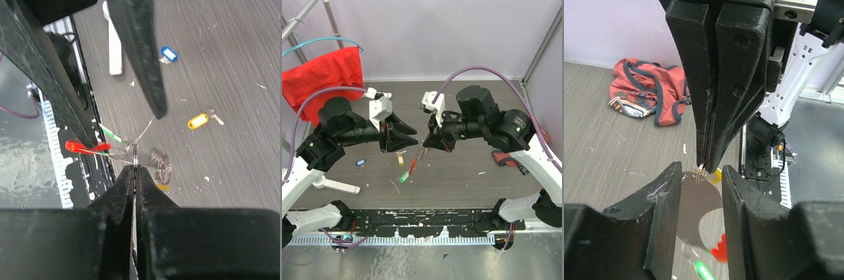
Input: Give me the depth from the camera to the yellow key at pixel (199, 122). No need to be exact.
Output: 51 centimetres.
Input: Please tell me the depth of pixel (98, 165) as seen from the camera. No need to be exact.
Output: 53 centimetres.
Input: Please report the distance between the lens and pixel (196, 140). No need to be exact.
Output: 51 centimetres.
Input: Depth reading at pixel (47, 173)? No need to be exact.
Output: 54 centimetres.
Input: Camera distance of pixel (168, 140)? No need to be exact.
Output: 52 centimetres.
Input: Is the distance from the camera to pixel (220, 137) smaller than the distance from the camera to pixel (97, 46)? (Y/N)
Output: Y.
